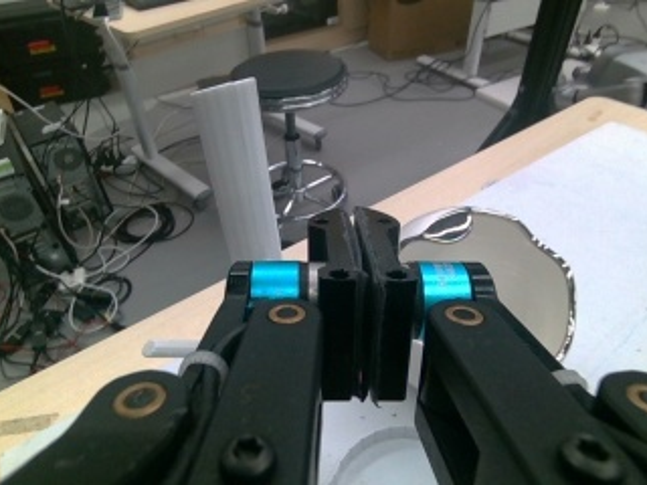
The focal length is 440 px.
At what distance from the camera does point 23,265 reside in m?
1.210

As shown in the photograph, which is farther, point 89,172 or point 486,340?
point 89,172

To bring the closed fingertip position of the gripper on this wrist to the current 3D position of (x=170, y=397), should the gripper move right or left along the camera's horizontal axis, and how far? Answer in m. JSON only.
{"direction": "left", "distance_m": 0.026}

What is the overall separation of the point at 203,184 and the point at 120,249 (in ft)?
1.159

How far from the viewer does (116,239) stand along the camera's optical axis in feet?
4.740

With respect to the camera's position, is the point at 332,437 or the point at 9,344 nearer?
the point at 332,437

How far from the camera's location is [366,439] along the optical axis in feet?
0.964

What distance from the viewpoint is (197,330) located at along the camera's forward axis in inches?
15.24

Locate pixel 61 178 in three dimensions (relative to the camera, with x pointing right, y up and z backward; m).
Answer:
(-0.834, 0.203, -1.368)

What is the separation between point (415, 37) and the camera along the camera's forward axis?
2584mm

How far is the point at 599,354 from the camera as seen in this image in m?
0.346

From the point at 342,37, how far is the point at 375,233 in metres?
2.961

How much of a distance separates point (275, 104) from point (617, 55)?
62.09 inches

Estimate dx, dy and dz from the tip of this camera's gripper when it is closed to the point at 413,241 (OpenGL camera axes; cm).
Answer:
(5.1, 0.8, -17.1)

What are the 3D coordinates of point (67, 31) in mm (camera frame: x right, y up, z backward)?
(-1275, 1053, -2135)

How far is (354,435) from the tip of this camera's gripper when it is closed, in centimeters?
21.7

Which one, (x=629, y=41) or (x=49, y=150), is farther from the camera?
(x=629, y=41)

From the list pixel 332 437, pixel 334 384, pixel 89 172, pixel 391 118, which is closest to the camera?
pixel 334 384

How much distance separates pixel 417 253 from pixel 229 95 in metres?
0.190

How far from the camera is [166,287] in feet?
4.220

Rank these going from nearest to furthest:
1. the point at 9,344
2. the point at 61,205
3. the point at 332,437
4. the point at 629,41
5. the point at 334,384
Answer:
1. the point at 334,384
2. the point at 332,437
3. the point at 9,344
4. the point at 61,205
5. the point at 629,41

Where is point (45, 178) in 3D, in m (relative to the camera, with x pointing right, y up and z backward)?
(-0.858, 0.197, -1.323)

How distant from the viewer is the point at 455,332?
0.232 ft

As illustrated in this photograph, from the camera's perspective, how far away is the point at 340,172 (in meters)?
1.733

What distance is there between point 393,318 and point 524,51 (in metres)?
2.973

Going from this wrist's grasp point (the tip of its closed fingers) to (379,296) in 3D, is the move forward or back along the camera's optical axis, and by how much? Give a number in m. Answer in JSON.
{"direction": "back", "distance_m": 0.028}

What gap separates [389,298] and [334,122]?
6.735ft
